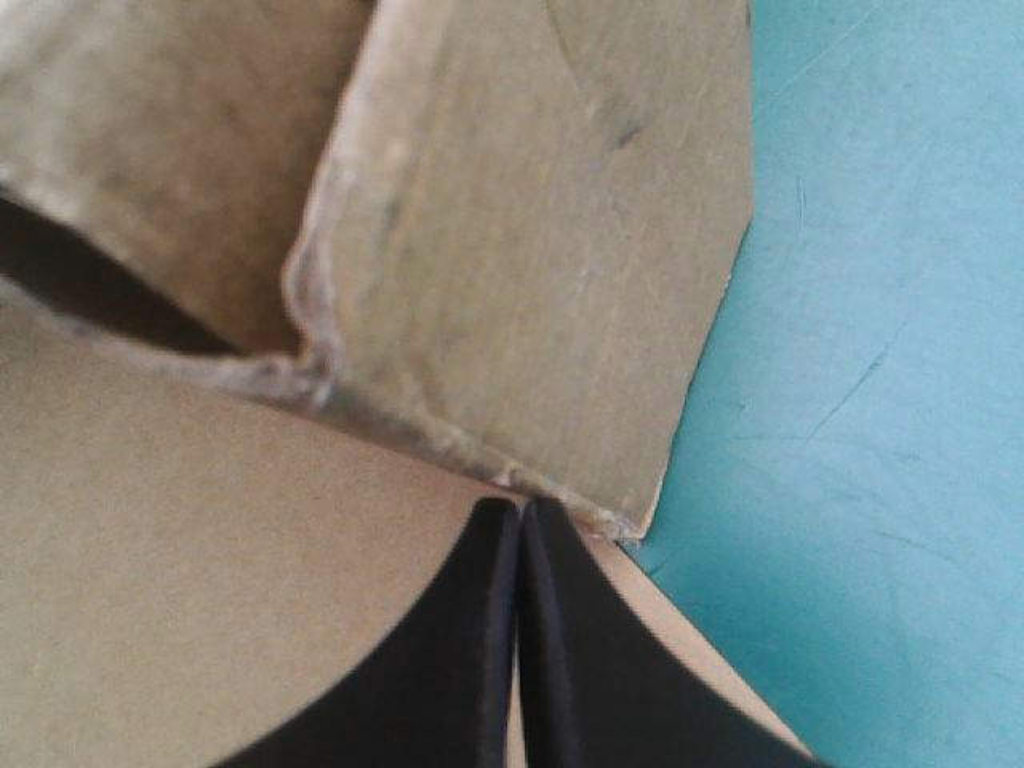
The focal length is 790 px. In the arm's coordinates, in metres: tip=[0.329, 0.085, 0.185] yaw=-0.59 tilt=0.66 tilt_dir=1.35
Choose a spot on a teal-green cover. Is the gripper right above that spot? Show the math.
Teal-green cover: pixel (896, 242)
Where the gripper would land: (612, 552)
Gap right in the picture ≈ 0.079 m
Gap up in the picture ≈ 0.084 m
Picture right, in the arm's axes = (cos(yaw), sin(yaw)) = (cos(-0.59), sin(-0.59)) = (0.831, -0.556)
Picture up, in the arm's axes = (-sin(yaw), cos(yaw)) = (0.556, 0.831)
Move = gap right · picture right + gap up · picture up = 0.079 · (0.831, -0.556) + 0.084 · (0.556, 0.831) = (0.112, 0.026) m
Goal = tip + move = (0.329, 0.085) + (0.112, 0.026) = (0.441, 0.111) m
Length of the move = √(0.112² + 0.026²) = 0.115 m
Lined up (within 0.02 m)? 0.115 ≥ 0.02, so no
